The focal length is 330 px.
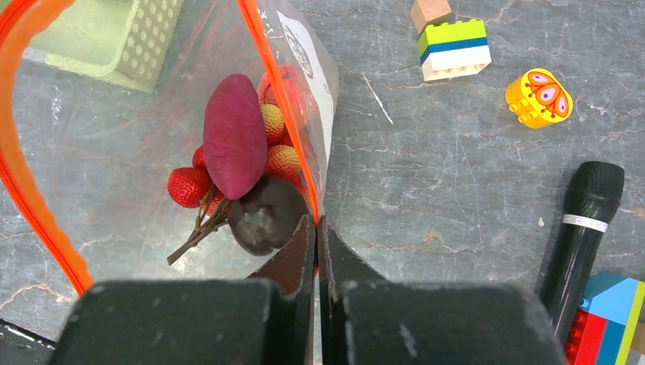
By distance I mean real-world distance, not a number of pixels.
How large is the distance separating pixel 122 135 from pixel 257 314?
1.357 feet

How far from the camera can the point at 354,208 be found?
369 mm

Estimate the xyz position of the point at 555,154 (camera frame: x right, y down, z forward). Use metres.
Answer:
(0.268, -0.033, 0.373)

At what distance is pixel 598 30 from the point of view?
1.256 feet

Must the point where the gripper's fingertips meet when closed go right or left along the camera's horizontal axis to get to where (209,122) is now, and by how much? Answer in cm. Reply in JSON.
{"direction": "left", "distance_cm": 7.9}

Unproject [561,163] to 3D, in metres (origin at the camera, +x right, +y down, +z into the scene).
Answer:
(0.275, -0.023, 0.372)

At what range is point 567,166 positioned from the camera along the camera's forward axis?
0.372 metres

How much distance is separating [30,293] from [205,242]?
0.202 meters

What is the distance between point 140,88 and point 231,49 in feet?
0.363

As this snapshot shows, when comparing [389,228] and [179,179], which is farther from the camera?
[389,228]

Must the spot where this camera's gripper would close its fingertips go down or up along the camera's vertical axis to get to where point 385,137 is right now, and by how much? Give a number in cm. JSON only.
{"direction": "up", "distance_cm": 7.0}

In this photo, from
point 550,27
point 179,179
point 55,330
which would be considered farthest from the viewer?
point 550,27

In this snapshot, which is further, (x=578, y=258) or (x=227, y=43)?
(x=227, y=43)

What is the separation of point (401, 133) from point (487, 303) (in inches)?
14.04

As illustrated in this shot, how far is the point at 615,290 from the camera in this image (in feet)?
1.084

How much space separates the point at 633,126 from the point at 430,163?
0.783 ft

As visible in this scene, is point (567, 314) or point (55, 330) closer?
point (567, 314)

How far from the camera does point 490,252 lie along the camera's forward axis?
0.365 metres

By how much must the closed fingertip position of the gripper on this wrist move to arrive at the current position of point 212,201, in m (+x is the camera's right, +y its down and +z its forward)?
(-0.095, -0.001, 0.144)

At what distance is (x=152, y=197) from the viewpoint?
370mm

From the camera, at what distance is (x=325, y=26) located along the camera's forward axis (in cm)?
38.3

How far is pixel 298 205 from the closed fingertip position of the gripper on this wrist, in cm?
10.9

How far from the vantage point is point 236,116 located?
9.27 inches

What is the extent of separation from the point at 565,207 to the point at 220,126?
364 mm

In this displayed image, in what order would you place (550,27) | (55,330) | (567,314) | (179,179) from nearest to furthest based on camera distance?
(179,179) → (567,314) → (55,330) → (550,27)

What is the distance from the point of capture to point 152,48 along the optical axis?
1.127 feet

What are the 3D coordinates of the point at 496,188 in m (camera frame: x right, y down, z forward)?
(0.198, 0.005, 0.370)
